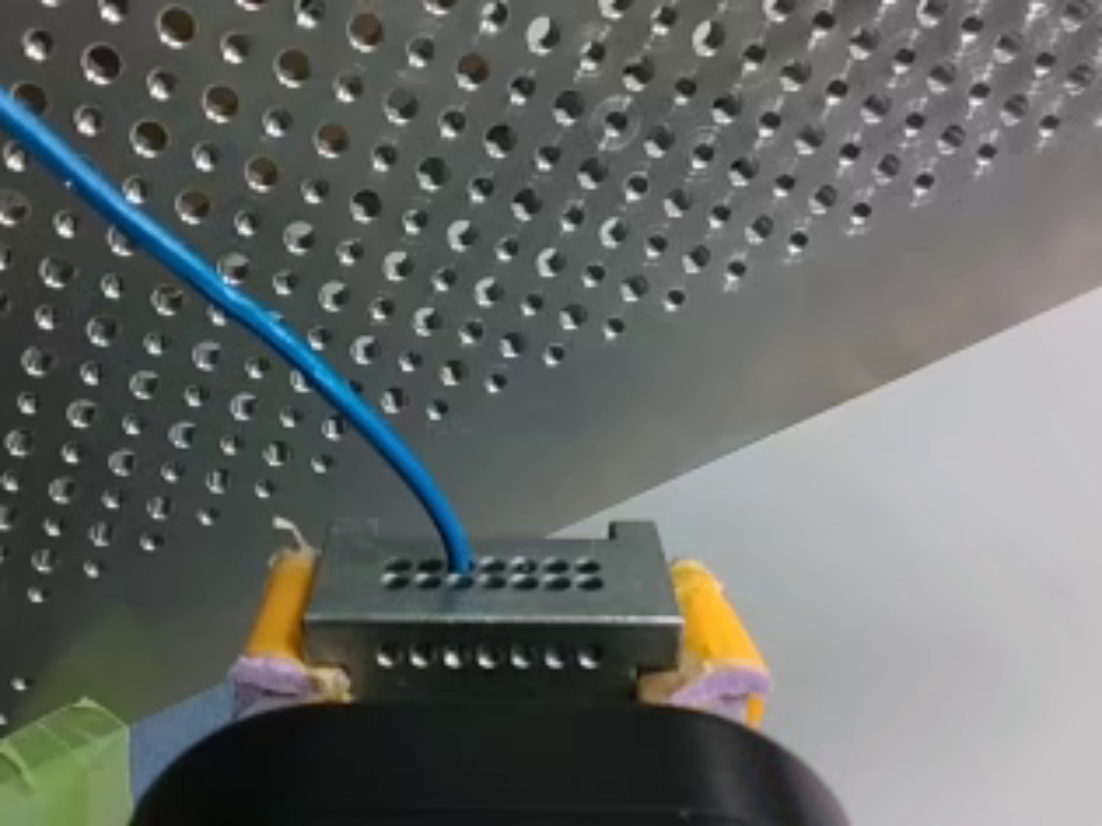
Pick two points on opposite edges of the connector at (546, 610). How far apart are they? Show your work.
True span ≈ 4.0 cm
Endpoints: (309, 610), (676, 610)
Span in the image = 676 − 309 = 367 px
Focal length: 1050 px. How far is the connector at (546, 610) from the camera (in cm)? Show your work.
Depth = focal length × true span / span in the image = 1050 × 4.0 / 367 = 11.4 cm
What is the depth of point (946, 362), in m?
0.358
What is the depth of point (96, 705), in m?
0.370
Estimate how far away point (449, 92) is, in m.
0.271
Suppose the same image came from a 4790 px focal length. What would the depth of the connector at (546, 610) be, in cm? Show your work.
Depth = focal length × true span / span in the image = 4790 × 4.0 / 367 = 52.2 cm
